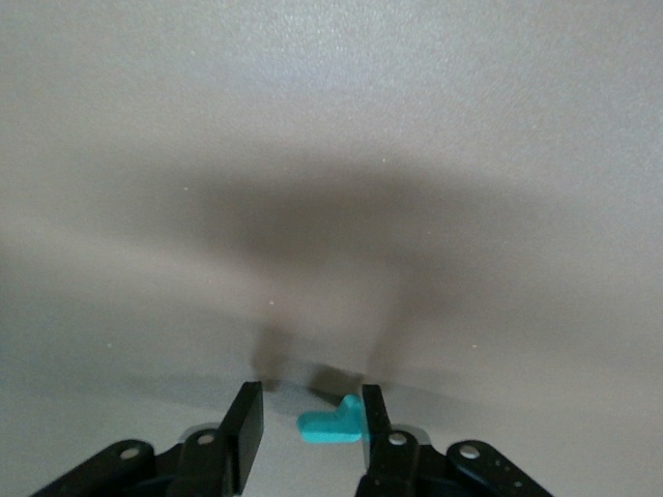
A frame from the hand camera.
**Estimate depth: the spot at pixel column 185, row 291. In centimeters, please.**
Maybe 14.5 centimeters.

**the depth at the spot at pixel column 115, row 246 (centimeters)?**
Approximately 14.0 centimeters.

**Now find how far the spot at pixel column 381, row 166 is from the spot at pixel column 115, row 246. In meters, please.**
They're about 0.096 meters apart.

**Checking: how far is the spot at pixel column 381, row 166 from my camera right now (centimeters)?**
Around 12.9 centimeters.

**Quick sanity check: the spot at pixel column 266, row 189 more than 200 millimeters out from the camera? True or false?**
False

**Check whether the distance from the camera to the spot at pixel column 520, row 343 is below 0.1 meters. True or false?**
False

